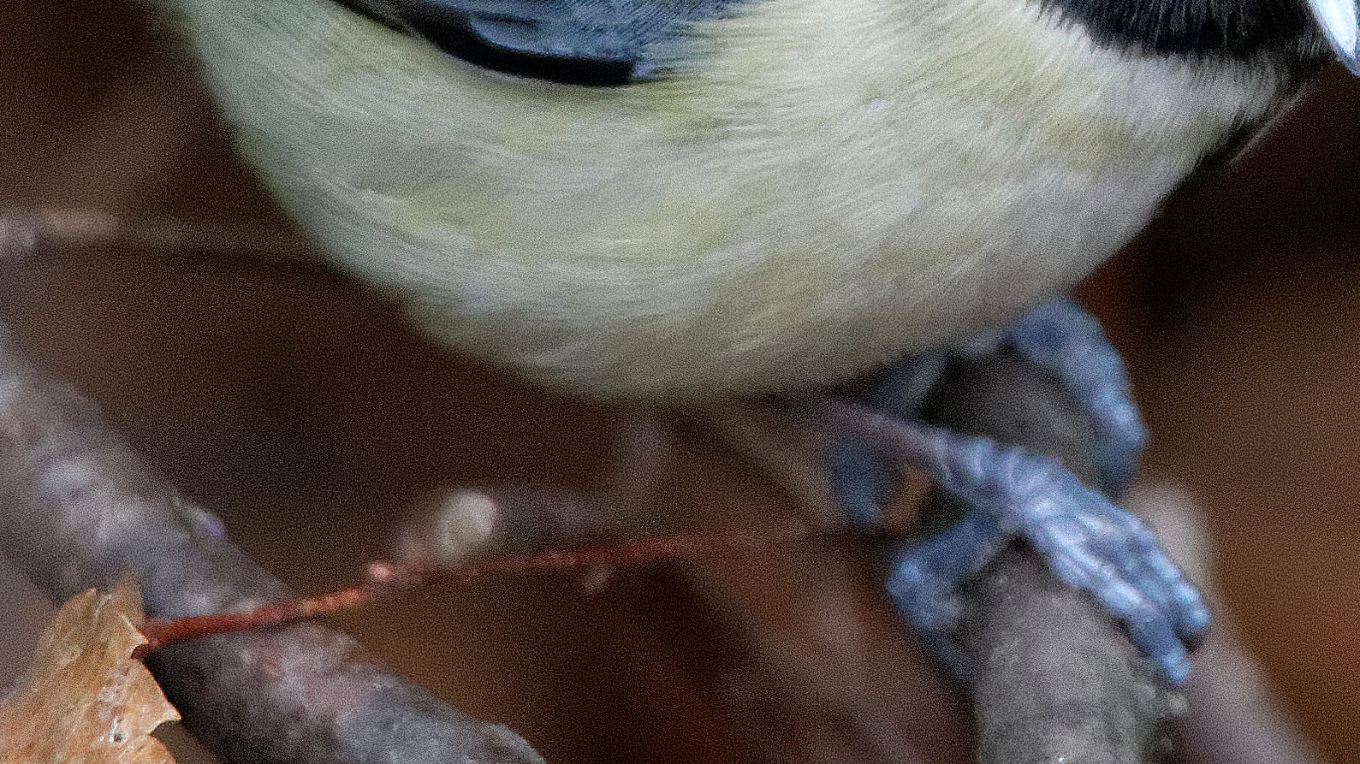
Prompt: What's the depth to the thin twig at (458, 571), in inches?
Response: 5.7 in.

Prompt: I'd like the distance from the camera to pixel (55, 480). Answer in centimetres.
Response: Roughly 14.7 cm from the viewpoint.

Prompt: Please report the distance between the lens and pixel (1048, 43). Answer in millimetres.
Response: It's 148 mm away.

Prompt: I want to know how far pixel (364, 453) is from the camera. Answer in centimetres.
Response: About 21.2 cm from the camera.

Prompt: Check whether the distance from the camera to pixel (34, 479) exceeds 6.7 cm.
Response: Yes

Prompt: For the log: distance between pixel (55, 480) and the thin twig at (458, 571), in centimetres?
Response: About 1.8 cm, straight-line.

